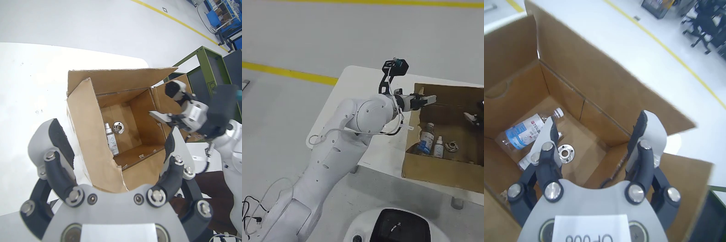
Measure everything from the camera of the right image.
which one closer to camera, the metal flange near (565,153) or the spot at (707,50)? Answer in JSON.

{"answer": "metal flange near (565,153)"}

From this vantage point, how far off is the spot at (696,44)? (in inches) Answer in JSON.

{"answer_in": 80.9}

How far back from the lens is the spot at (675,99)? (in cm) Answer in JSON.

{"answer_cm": 148.7}

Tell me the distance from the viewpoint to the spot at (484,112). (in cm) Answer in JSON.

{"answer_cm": 21.1}

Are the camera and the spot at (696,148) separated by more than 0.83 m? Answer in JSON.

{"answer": true}

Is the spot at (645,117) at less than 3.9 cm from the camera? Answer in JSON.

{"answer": false}

